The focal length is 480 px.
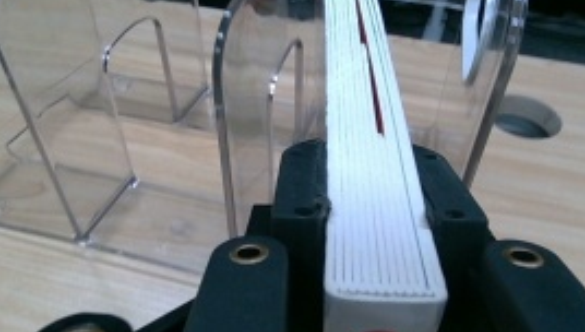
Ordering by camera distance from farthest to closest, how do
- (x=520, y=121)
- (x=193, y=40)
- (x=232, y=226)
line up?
(x=520, y=121)
(x=193, y=40)
(x=232, y=226)

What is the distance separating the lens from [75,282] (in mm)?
221

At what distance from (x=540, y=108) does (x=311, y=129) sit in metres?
0.165

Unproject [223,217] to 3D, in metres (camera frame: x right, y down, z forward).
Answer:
(-0.035, 0.027, 0.249)

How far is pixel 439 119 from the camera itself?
12.27 inches

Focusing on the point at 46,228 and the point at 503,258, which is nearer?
the point at 503,258

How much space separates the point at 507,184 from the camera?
26.4 centimetres

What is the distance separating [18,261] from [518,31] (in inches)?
9.17

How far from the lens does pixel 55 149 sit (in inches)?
7.87

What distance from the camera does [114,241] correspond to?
0.236 m

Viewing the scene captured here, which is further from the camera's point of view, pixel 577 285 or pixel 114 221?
pixel 114 221

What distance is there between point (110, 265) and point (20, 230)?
53 millimetres

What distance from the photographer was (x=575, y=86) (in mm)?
339

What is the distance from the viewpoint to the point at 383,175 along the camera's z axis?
90 mm

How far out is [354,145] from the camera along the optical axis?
97 millimetres

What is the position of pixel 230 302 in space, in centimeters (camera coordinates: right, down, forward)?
(-0.8, 1.8, 6.3)

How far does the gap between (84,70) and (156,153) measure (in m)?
0.086
